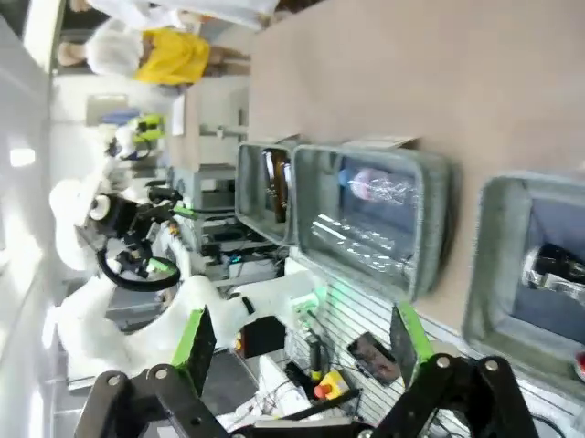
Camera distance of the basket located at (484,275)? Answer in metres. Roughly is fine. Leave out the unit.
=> 0.38
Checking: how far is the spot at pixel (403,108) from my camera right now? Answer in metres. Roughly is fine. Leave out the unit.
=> 0.51
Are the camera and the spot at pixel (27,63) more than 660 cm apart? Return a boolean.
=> False
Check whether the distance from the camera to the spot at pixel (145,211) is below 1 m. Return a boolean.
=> True
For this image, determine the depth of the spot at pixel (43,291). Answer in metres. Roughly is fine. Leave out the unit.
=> 3.31
